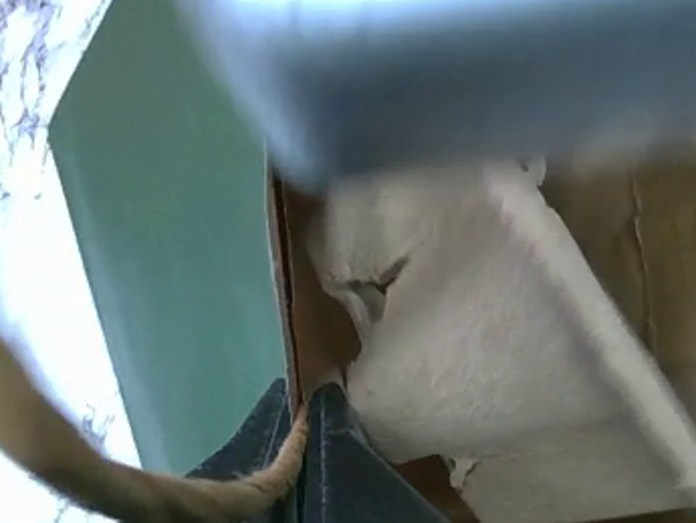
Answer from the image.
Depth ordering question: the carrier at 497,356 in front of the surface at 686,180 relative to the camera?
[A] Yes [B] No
[A]

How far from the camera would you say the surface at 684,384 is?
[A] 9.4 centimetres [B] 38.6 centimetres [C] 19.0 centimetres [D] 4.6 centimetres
[C]

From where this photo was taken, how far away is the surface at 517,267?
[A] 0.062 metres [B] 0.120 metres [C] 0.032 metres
[B]

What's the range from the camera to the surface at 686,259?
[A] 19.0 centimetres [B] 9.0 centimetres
[A]

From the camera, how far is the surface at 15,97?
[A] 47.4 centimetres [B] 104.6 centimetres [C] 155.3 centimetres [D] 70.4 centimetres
[A]

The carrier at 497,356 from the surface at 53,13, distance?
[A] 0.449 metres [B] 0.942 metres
[A]

